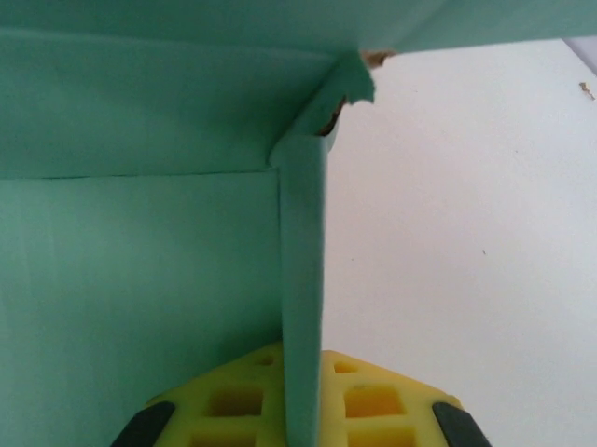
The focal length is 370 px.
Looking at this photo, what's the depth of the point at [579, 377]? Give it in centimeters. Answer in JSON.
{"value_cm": 23.0}
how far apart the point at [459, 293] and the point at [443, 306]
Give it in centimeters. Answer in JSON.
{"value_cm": 1.4}
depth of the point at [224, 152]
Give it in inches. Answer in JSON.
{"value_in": 3.2}
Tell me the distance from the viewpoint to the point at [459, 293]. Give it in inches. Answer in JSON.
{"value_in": 8.1}
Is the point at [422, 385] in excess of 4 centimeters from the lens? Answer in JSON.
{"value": true}
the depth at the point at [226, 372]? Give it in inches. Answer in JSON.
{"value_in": 2.9}
